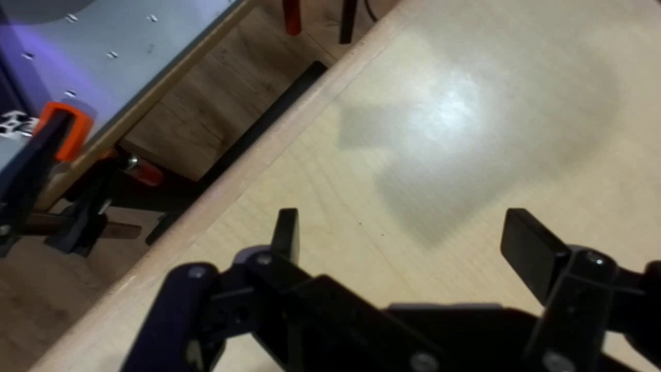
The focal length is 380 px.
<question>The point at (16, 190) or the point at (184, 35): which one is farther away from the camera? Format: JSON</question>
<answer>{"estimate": "point at (184, 35)"}</answer>
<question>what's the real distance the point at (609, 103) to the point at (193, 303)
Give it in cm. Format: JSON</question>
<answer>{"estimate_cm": 39.1}</answer>
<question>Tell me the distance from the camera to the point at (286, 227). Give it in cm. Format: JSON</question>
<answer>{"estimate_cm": 13.7}</answer>
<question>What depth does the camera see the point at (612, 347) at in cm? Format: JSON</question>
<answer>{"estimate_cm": 31.5}</answer>
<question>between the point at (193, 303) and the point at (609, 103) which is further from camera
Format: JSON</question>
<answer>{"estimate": "point at (609, 103)"}</answer>
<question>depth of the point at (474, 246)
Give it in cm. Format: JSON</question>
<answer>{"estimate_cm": 31.2}</answer>
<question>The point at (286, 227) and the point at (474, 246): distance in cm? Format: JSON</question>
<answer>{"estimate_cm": 22.2}</answer>
